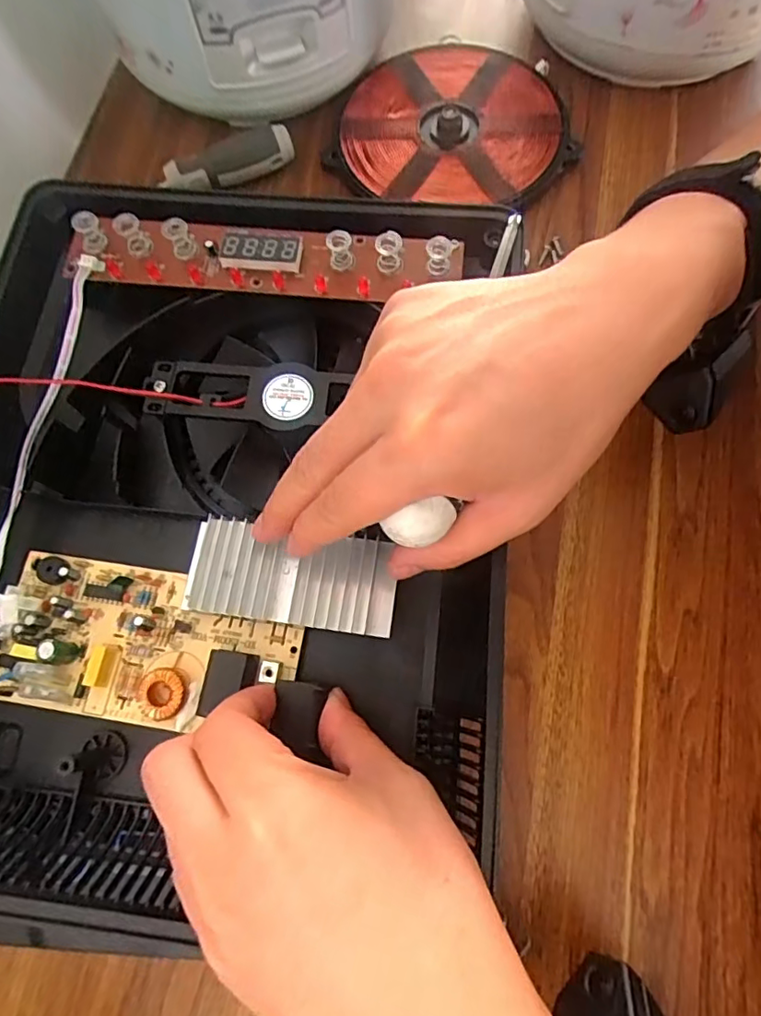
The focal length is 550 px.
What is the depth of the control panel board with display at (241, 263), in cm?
28.9
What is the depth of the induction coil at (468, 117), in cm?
38.4
